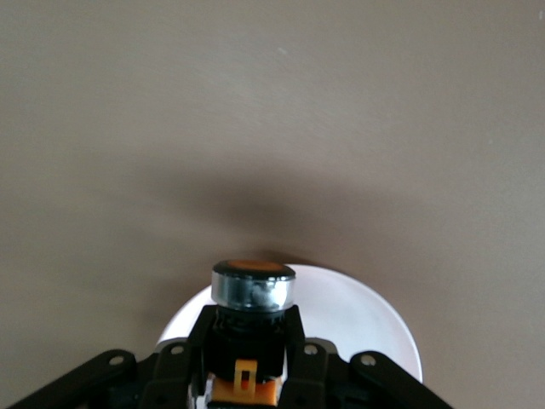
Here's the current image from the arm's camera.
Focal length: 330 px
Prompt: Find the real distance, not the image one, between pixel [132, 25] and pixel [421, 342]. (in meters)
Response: 0.29 m

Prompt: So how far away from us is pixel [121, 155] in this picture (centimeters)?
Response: 22 cm

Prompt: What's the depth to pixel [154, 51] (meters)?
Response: 0.21 m

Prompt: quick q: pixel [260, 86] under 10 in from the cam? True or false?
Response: True

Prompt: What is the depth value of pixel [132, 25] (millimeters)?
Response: 202 mm

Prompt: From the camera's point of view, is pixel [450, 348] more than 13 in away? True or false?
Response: False

